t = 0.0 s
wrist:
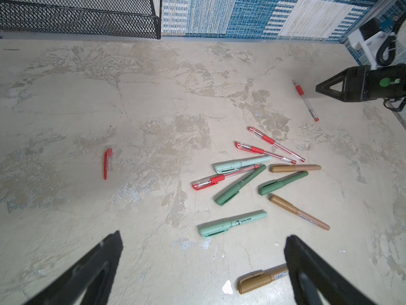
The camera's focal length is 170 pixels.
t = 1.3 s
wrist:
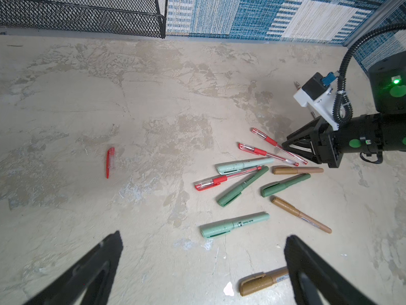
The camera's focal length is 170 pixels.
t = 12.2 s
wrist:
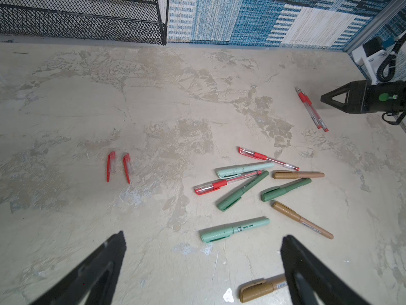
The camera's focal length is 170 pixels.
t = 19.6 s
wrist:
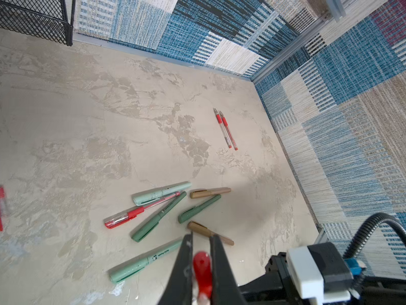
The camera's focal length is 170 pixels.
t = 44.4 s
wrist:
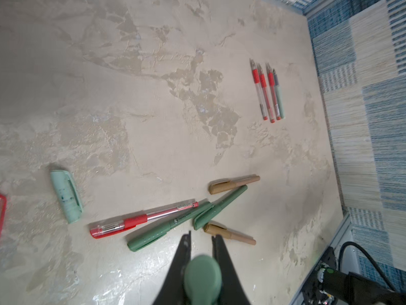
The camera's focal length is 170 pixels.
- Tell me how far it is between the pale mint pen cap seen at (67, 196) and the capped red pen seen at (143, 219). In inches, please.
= 3.6
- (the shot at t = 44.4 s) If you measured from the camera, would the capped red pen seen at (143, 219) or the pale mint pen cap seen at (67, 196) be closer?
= pale mint pen cap
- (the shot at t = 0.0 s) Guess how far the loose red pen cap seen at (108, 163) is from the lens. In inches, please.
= 11.9
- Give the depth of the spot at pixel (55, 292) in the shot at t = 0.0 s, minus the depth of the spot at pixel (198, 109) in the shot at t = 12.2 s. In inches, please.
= -13.1
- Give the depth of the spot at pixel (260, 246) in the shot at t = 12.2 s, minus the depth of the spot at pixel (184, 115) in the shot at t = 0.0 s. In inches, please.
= -2.4
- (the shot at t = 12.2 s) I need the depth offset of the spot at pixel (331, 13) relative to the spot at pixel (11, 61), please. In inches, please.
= 8.7
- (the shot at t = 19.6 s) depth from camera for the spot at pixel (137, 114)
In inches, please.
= 15.6
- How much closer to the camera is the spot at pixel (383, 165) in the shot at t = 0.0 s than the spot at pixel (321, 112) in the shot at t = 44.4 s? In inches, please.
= 5.3
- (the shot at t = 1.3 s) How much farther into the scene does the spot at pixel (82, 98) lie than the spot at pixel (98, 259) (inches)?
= 9.8
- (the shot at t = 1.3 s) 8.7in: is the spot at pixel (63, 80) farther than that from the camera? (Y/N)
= Y
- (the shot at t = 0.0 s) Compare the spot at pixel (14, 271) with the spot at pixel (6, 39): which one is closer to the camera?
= spot at pixel (14, 271)
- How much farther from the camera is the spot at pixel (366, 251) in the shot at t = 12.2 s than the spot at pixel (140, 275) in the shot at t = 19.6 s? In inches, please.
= 2.7
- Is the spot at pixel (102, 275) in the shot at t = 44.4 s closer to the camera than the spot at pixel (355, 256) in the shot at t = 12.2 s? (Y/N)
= Y
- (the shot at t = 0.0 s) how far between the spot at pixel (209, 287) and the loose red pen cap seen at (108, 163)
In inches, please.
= 10.1
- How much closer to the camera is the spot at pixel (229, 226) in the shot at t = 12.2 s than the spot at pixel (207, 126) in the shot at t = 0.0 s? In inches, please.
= 2.9
